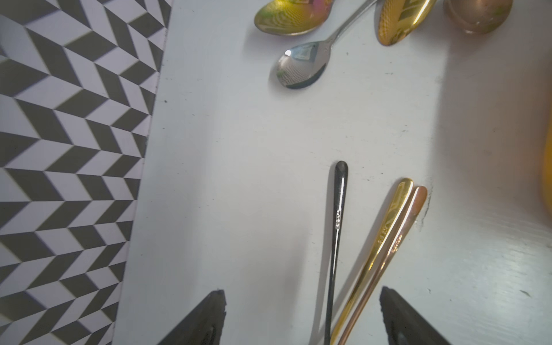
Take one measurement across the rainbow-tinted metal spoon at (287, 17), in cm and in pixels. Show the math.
Actual size: about 7.3 cm
Edges: (254, 17), (327, 17)
Size in pixels = 327 - 254 = 73 px
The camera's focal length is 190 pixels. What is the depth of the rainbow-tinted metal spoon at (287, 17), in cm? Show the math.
Distance from the camera = focal length * actual size / size in pixels = 190 * 7.3 / 73 = 19.0 cm
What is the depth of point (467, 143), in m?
0.145
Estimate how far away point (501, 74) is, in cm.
14.1
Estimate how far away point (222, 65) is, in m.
0.215
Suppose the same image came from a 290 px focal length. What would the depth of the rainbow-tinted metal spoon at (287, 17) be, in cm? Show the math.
Distance from the camera = focal length * actual size / size in pixels = 290 * 7.3 / 73 = 29.0 cm
